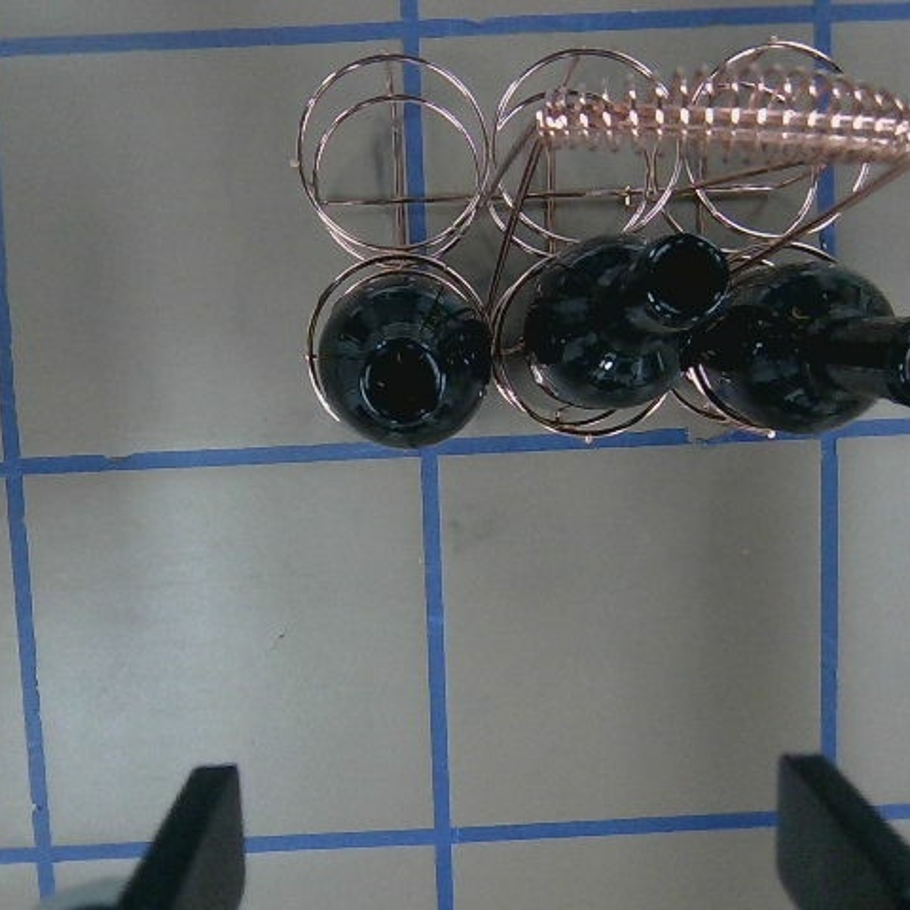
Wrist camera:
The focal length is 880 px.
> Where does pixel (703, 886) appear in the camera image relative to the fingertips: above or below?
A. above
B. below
B
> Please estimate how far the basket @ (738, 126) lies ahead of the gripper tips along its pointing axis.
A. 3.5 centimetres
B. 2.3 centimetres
A
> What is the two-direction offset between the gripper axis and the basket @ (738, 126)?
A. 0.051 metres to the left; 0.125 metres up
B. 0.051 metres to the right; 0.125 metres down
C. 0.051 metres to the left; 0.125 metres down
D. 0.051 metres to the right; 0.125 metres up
D
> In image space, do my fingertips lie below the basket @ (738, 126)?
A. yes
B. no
A
